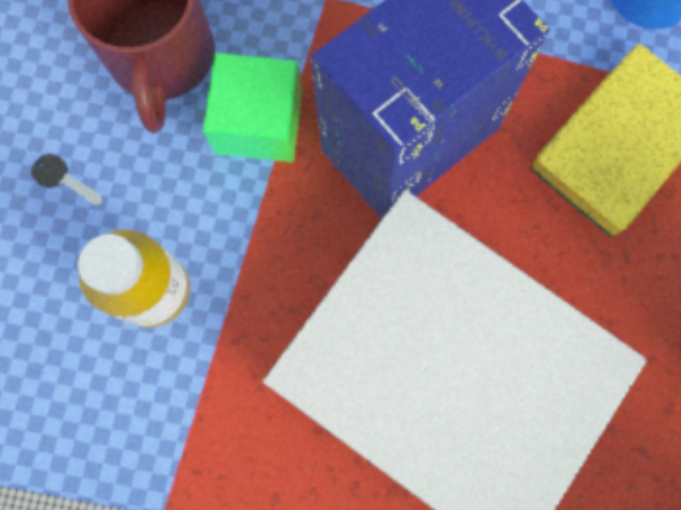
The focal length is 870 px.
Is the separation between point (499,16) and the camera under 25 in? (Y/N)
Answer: Y
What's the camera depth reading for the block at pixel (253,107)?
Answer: Depth: 21.1 in.
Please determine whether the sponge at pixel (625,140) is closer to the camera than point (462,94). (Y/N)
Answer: N
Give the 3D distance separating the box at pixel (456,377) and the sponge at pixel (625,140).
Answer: Roughly 7.9 in.
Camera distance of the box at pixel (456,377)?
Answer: It's roughly 19.2 in from the lens.
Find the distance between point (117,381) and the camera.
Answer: It's roughly 22.1 in from the lens.
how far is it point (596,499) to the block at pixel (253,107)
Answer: approx 12.8 in
